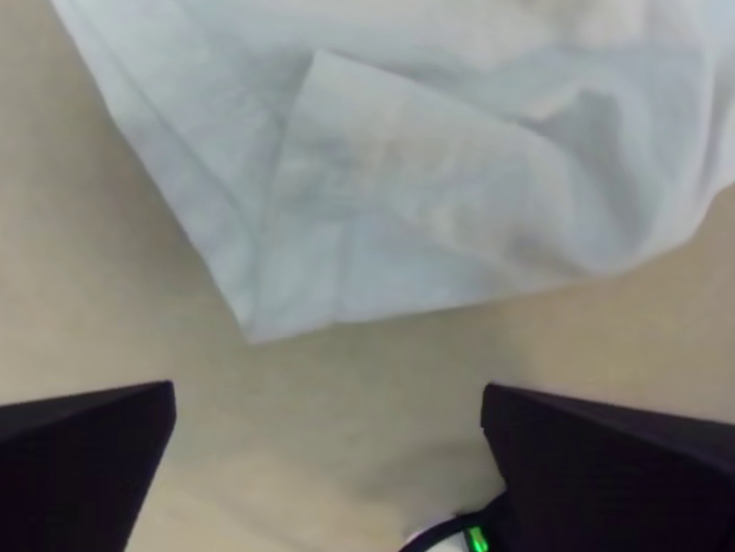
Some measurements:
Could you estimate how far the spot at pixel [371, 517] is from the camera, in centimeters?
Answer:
20.7 cm
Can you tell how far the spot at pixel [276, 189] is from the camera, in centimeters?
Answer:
13.5 cm
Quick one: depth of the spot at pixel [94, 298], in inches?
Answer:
5.6 in
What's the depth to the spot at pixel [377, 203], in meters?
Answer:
0.141 m
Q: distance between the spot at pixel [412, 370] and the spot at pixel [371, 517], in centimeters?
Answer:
8.1 cm
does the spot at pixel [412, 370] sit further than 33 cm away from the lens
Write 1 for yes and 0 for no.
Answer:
0
